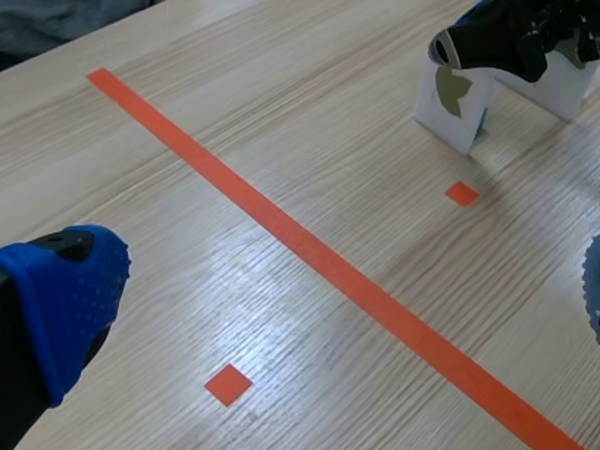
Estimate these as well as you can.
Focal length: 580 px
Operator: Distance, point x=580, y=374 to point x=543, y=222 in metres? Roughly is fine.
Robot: 0.12
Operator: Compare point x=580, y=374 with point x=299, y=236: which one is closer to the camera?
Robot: point x=580, y=374
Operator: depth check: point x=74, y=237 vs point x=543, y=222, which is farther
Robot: point x=543, y=222
